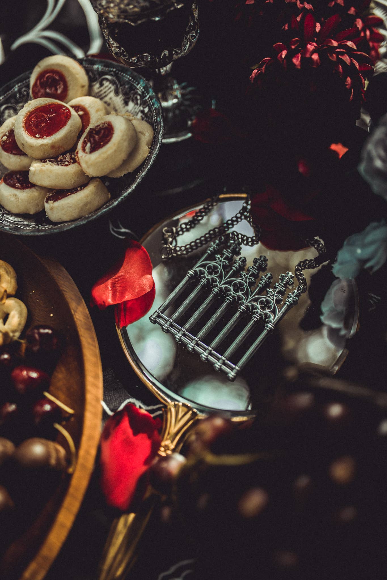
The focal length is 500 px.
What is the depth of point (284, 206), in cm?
32.7
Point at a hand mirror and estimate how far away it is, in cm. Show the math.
Position in the image: (267, 362)
Edges: (136, 371), (354, 282)
Apparent size = √((354 - 136)² + (371 - 282)²) = 235 px
True size ≈ 14.4 cm
Distance = focal length · true size / apparent size = 500 · 14.4 / 235 = 30.6 cm
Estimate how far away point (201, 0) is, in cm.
32.2
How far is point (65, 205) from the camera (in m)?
0.309
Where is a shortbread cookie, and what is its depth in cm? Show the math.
Position in the image: (46, 128)
Edges: (14, 134), (80, 122)
Apparent size = √((80 - 14)² + (134 - 122)²) = 67 px
True size ≈ 4.2 cm
Distance = focal length · true size / apparent size = 500 · 4.2 / 67 = 31.3 cm
